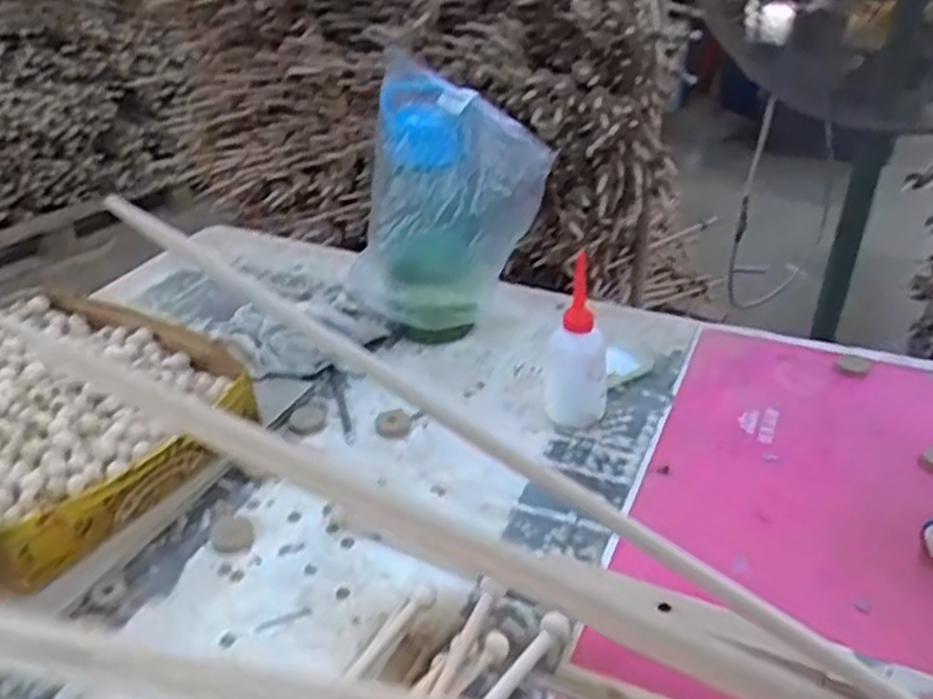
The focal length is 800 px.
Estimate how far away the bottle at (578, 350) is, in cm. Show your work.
Opposite edges: (581, 250), (581, 428)
Physical size ≈ 17.4 cm
Size in the image = 428 - 250 = 178 px
Distance = focal length × physical size / size in the image = 800 × 17.4 / 178 = 78.2 cm
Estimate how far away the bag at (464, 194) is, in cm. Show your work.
Opposite edges: (479, 94), (362, 306)
Physical size ≈ 26.0 cm
Size in the image = √((479 - 362)² + (306 - 94)²) = 242 px
Distance = focal length × physical size / size in the image = 800 × 26.0 / 242 = 86.0 cm
